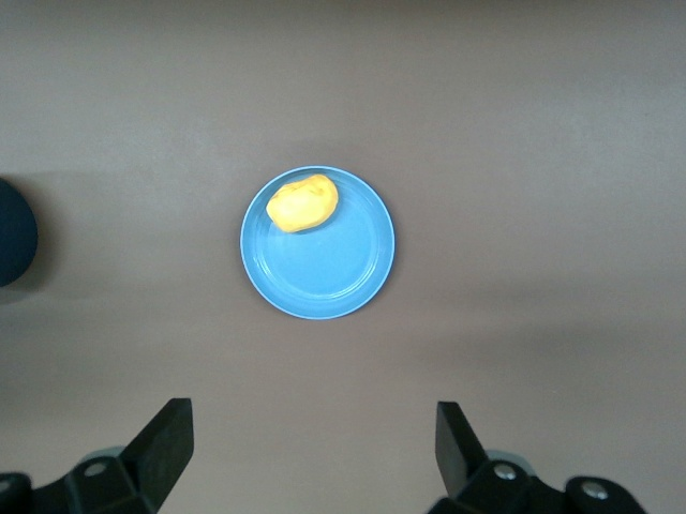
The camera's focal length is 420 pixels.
The camera sees the spot at <240, 495> at a depth of 0.60 metres.
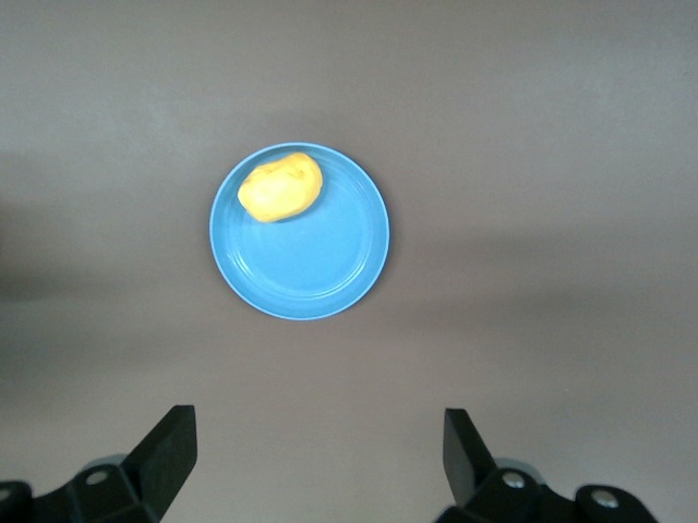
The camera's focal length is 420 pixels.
The camera sees the spot at <604, 262> at a depth of 0.50 metres.
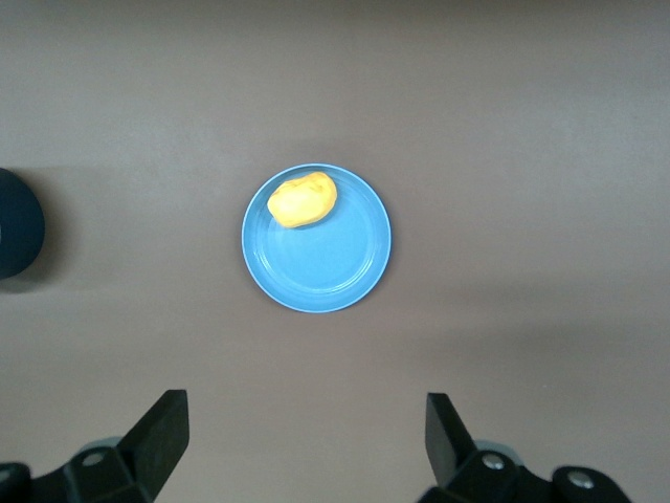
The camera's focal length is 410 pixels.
The camera sees the spot at <245, 199> at a depth of 0.56 metres.
